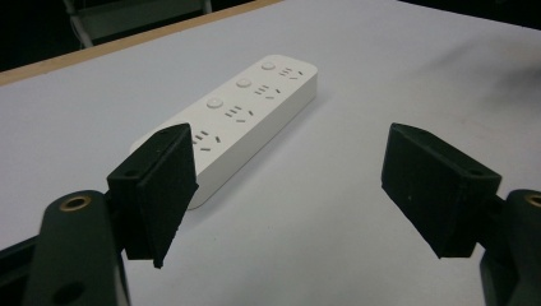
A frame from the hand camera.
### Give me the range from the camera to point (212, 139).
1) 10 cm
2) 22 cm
2

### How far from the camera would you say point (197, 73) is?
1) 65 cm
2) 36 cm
2

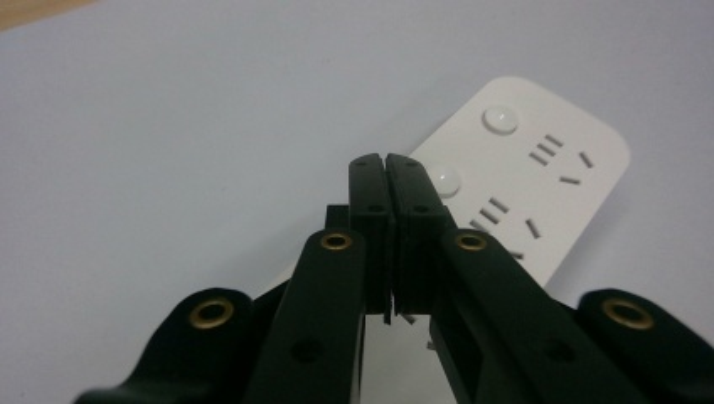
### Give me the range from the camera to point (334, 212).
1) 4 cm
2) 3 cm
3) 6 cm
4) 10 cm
4

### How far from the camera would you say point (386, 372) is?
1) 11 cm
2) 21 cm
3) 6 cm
1

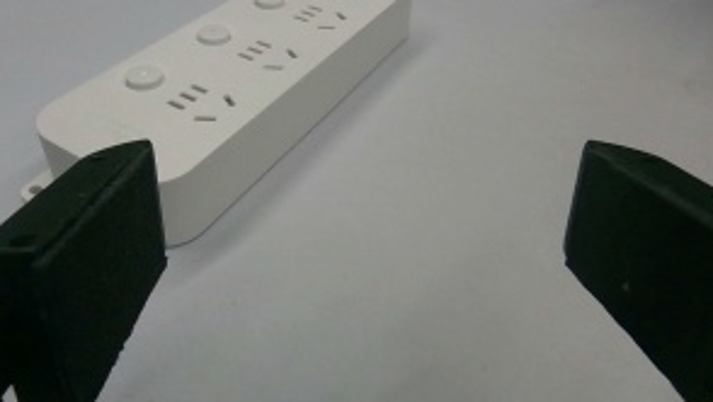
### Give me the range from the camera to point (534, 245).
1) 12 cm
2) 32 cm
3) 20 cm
3

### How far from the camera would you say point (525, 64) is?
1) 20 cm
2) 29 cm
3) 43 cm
2

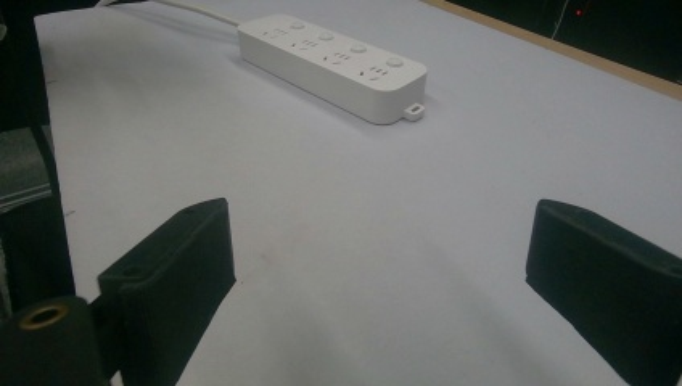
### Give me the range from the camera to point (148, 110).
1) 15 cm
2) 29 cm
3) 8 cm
2

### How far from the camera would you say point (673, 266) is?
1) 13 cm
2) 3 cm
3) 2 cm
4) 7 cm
4

